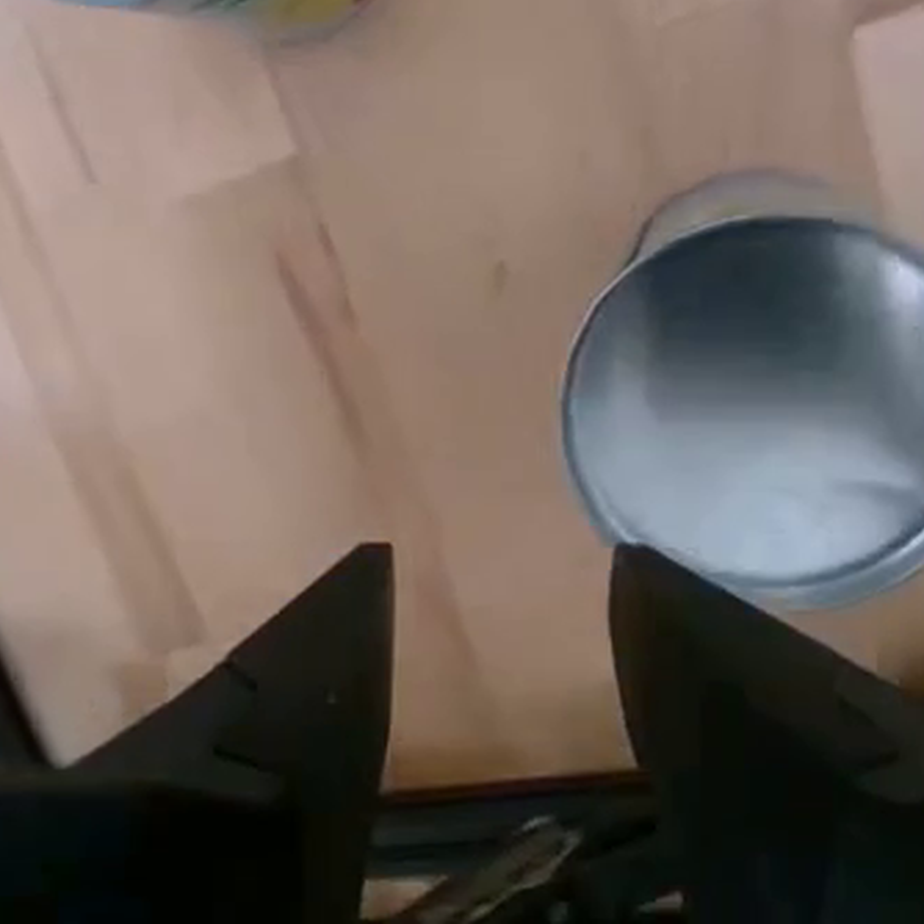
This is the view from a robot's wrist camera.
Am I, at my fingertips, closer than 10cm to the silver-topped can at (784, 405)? Yes.
